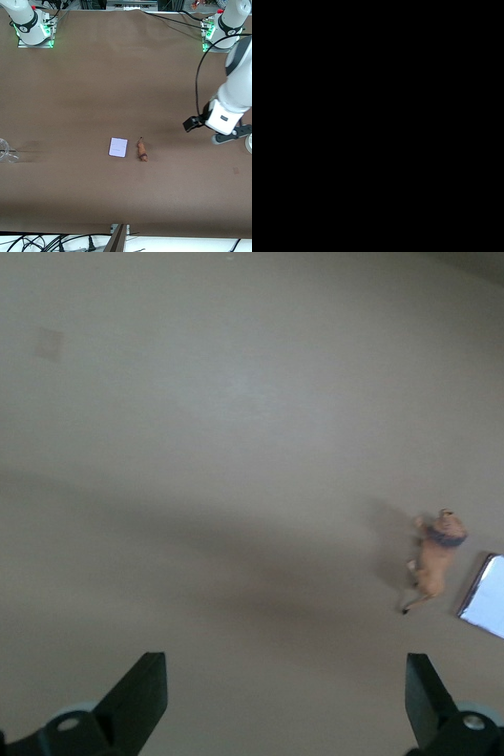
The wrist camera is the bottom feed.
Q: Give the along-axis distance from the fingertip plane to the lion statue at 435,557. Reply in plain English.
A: 0.252 m in the pointing direction.
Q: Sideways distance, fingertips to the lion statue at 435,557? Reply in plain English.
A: 0.135 m right or so.
